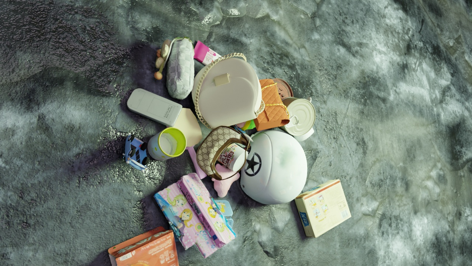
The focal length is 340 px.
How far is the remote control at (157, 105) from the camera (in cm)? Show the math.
Edge pixels: (129, 97), (177, 117)
Physical span across the view ≈ 15.5 cm
Span in the image = √((177 − 129)² + (117 − 97)²) = 52 px
Distance = focal length × physical span ÷ span in the image = 340 × 15.5 ÷ 52 = 101.3 cm
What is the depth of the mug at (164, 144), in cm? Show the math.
Edge pixels: (147, 144), (186, 144)
Physical span across the view ≈ 11.1 cm
Span in the image = 186 − 147 = 39 px
Distance = focal length × physical span ÷ span in the image = 340 × 11.1 ÷ 39 = 96.8 cm
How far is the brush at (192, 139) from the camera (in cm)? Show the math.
Edge pixels: (177, 118), (206, 176)
Physical span across the view ≈ 19.9 cm
Span in the image = √((206 − 177)² + (176 − 118)²) = 65 px
Distance = focal length × physical span ÷ span in the image = 340 × 19.9 ÷ 65 = 104.1 cm
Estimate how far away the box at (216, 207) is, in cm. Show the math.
Edge pixels: (168, 199), (233, 224)
Physical span across the view ≈ 20.9 cm
Span in the image = √((233 − 168)² + (224 − 199)²) = 70 px
Distance = focal length × physical span ÷ span in the image = 340 × 20.9 ÷ 70 = 101.5 cm
